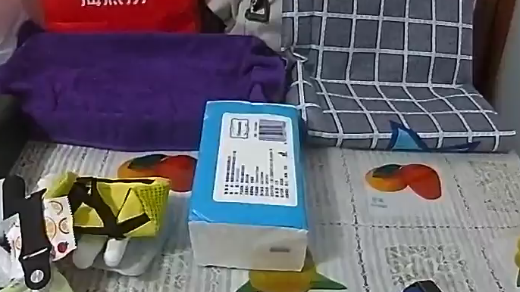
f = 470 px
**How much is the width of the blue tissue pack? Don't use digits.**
three inches

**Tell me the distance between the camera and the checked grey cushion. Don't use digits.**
twenty-one inches

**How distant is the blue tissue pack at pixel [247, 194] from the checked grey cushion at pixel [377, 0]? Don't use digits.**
fourteen inches

